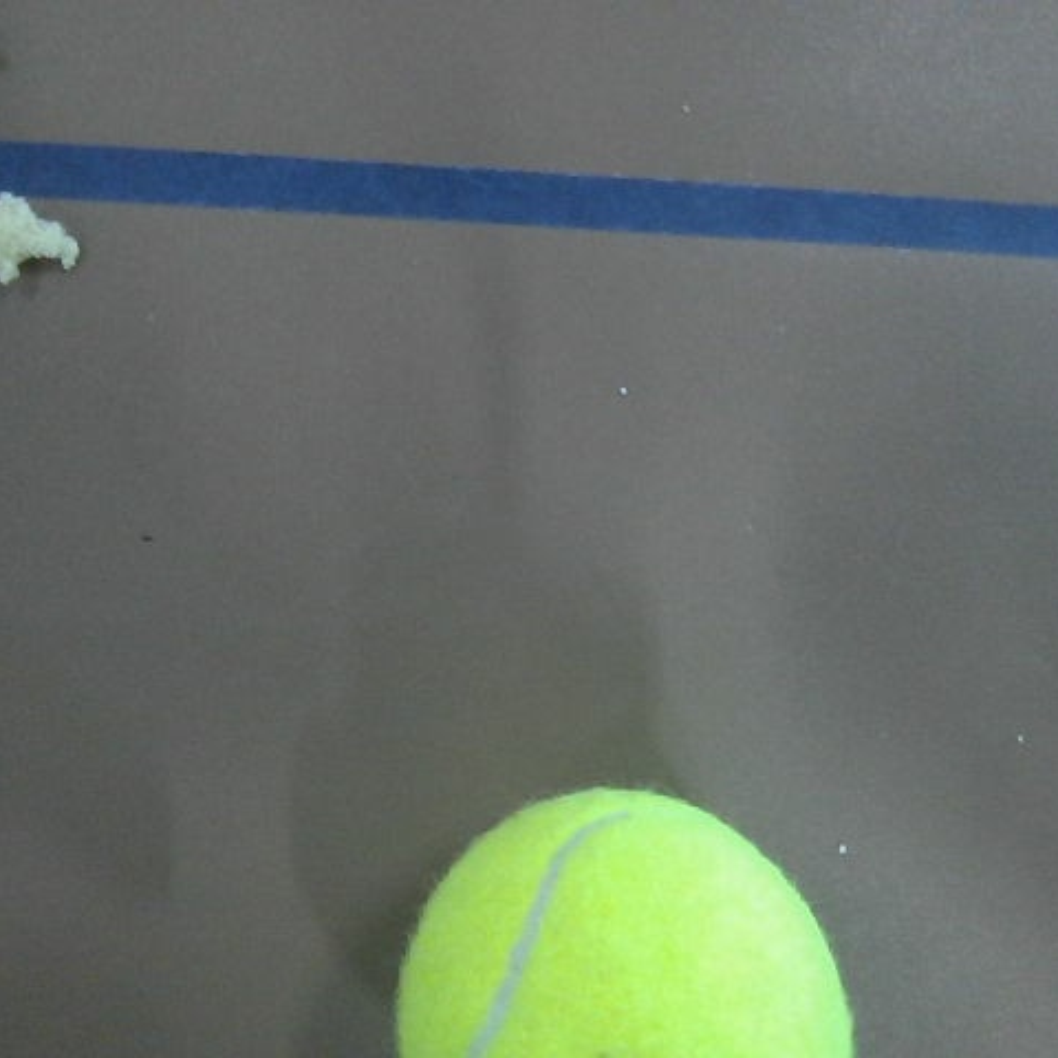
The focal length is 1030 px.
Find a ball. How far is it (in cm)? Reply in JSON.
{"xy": [624, 937], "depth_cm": 13.4}
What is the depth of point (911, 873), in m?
0.193
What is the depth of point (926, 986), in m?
0.194
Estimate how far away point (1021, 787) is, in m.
0.195
